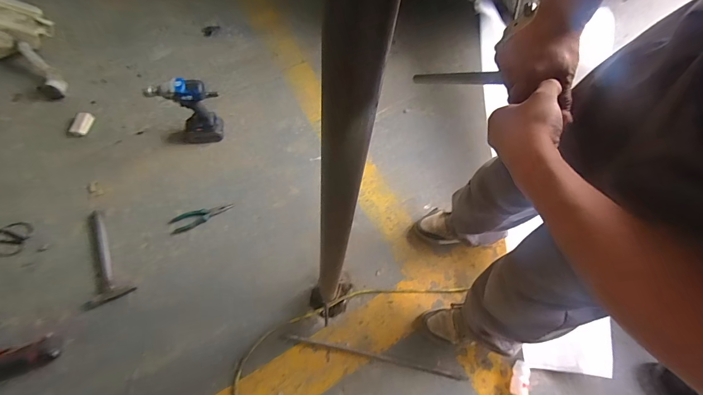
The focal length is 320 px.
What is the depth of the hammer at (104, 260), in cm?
96.2
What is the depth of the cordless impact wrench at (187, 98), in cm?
104.0
